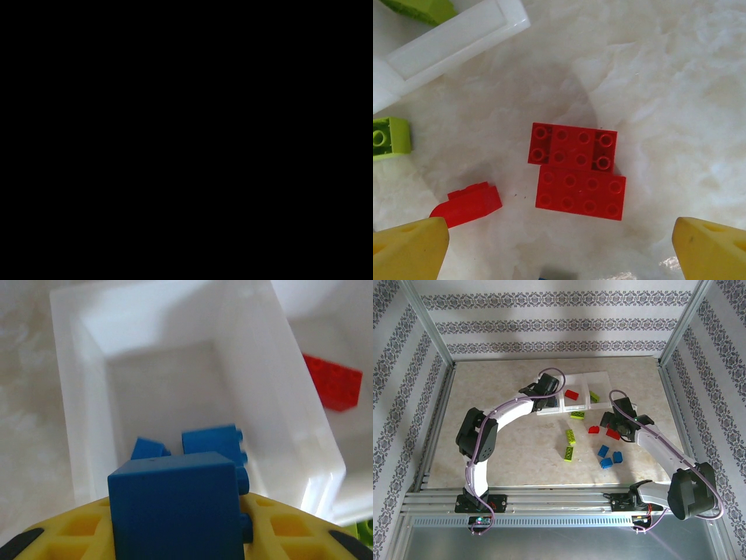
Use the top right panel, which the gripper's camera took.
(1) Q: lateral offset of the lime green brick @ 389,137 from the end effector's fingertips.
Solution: Estimate: 5.7 in left.
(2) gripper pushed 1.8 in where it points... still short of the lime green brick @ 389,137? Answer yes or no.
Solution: Yes
